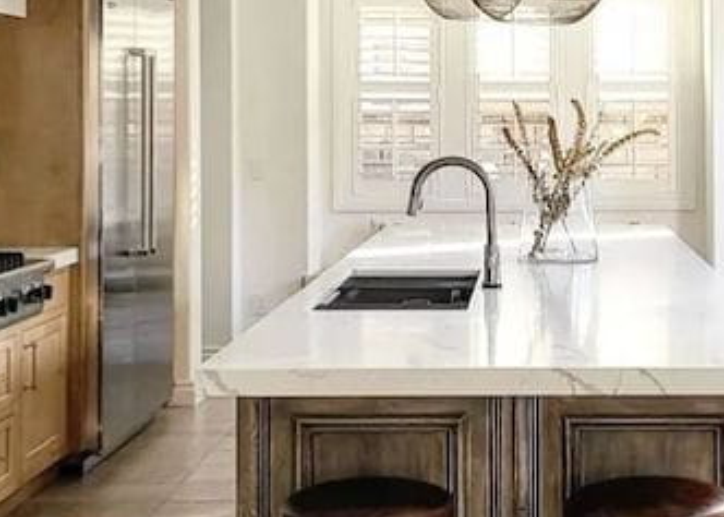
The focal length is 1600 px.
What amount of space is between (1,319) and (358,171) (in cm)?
389

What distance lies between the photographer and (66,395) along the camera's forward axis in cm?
617

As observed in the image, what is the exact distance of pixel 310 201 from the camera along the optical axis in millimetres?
8781

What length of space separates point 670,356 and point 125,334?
152 inches

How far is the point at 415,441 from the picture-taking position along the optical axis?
10.7 ft

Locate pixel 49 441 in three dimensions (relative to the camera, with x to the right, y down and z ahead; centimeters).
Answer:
(-112, 66, 593)

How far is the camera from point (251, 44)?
8.74m

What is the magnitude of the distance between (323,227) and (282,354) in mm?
5742

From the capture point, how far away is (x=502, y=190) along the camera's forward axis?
8802 millimetres

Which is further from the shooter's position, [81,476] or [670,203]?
[670,203]

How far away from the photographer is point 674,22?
8.78 metres

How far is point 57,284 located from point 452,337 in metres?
2.92

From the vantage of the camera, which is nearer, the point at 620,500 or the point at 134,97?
the point at 620,500

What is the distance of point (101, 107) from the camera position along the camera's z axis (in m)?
6.29

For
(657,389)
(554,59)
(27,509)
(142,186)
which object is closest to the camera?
(657,389)

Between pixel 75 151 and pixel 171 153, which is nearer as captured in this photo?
pixel 75 151

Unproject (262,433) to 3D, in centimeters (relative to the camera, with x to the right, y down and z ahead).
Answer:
(-20, 35, 328)

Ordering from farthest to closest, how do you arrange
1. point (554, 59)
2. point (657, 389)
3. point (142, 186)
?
1. point (554, 59)
2. point (142, 186)
3. point (657, 389)

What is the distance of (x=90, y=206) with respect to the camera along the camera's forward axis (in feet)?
20.5

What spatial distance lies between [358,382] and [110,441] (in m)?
3.58

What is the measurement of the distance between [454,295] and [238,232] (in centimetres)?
429

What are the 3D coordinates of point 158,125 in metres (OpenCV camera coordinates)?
(-0.87, -0.57, 7.04)

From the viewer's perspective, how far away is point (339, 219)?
8951 millimetres
